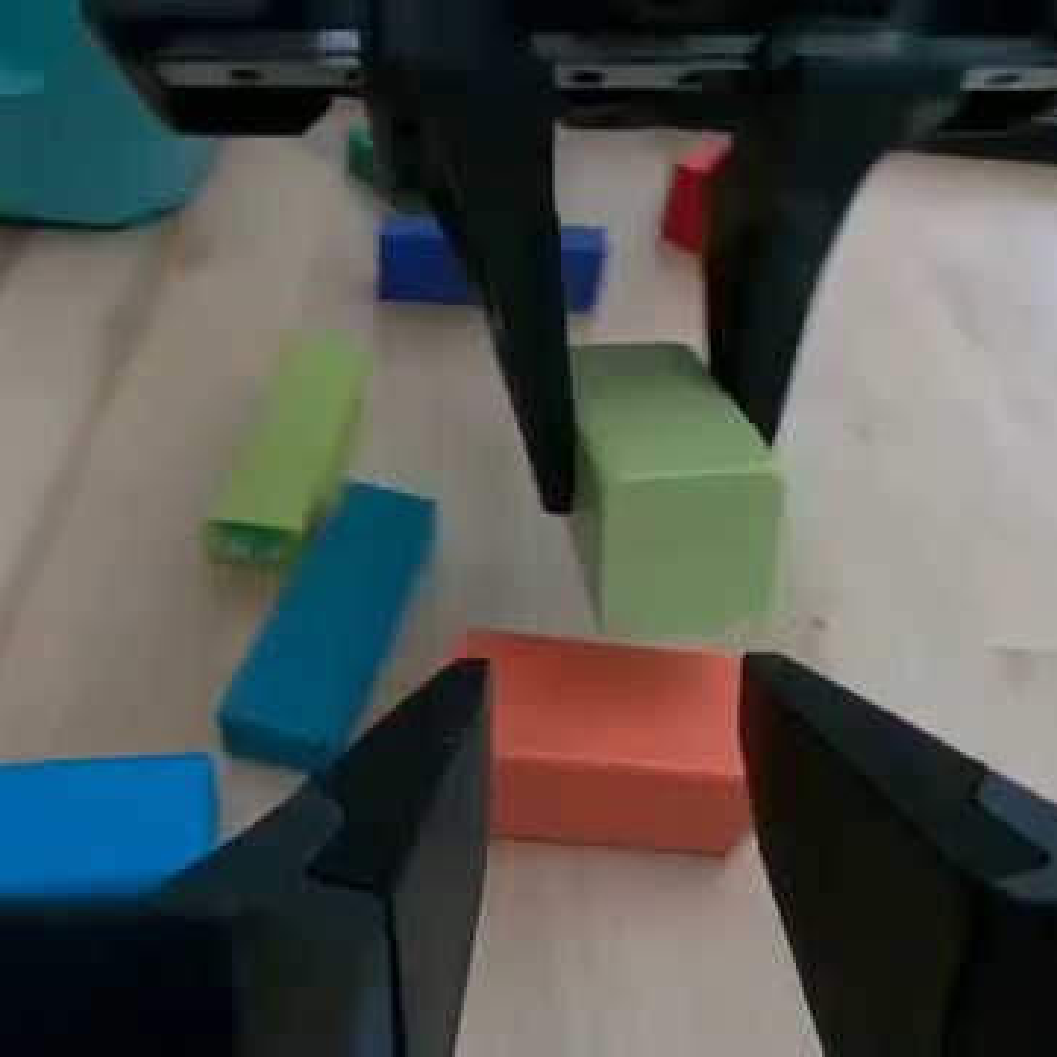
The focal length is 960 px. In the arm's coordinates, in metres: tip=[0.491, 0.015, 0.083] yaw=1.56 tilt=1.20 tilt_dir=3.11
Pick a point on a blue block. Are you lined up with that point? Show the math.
Blue block: at (295, 703)
Where the gripper would land if it went straight down: (540, 1006)
Error right in the picture ≈ -0.050 m
Error up in the picture ≈ 0.049 m
Picture right, in the arm's axes = (cos(yaw), sin(yaw)) = (cos(1.56), sin(1.56)) = (0.011, 1.000)
Picture up, in the arm's axes = (-sin(yaw), cos(yaw)) = (-1.000, 0.011)
Move = error right × picture right + error up × picture up = -0.050 × (0.011, 1.000) + 0.049 × (-1.000, 0.011) = (-0.050, -0.049) m
New position = tip + move = (0.491, 0.015) + (-0.050, -0.049) = (0.441, -0.034) m
Length of the move = √((-0.050)² + (-0.049)²) = 0.070 m
Lined up (within 0.02 m)? 0.070 ≥ 0.02, so no
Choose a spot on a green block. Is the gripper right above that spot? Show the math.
Green block: at (679, 480)
Where the gripper would land if it went straight down: (540, 1006)
Error right in the picture ≈ 0.015 m
Error up in the picture ≈ 0.046 m
Picture right, in the arm's axes = (cos(yaw), sin(yaw)) = (cos(1.56), sin(1.56)) = (0.011, 1.000)
Picture up, in the arm's axes = (-sin(yaw), cos(yaw)) = (-1.000, 0.011)
Move = error right × picture right + error up × picture up = 0.015 × (0.011, 1.000) + 0.046 × (-1.000, 0.011) = (-0.046, 0.016) m
New position = tip + move = (0.491, 0.015) + (-0.046, 0.016) = (0.445, 0.031) m
Length of the move = √((-0.046)² + 0.016²) = 0.049 m
Lined up (within 0.02 m)? 0.049 ≥ 0.02, so no
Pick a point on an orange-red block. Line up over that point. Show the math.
Orange-red block: at (615, 714)
Where the gripper would land if it went straight down: (540, 1006)
Error right in the picture ≈ 0.012 m
Error up in the picture ≈ 0.041 m
Picture right, in the arm's axes = (cos(yaw), sin(yaw)) = (cos(1.56), sin(1.56)) = (0.011, 1.000)
Picture up, in the arm's axes = (-sin(yaw), cos(yaw)) = (-1.000, 0.011)
Move = error right × picture right + error up × picture up = 0.012 × (0.011, 1.000) + 0.041 × (-1.000, 0.011) = (-0.041, 0.012) m
New position = tip + move = (0.491, 0.015) + (-0.041, 0.012) = (0.450, 0.027) m
Length of the move = √((-0.041)² + 0.012²) = 0.043 m
Lined up before the move (within 0.02 m)? 0.043 ≥ 0.02, so no
